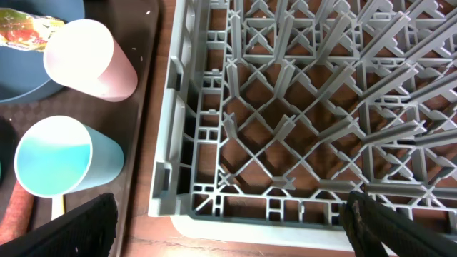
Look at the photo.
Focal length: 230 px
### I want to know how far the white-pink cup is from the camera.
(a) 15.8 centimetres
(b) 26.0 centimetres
(b) 26.0 centimetres

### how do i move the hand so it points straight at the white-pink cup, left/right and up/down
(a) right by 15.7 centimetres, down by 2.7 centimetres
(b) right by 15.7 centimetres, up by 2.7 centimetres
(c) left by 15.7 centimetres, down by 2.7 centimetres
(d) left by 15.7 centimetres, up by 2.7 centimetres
(d) left by 15.7 centimetres, up by 2.7 centimetres

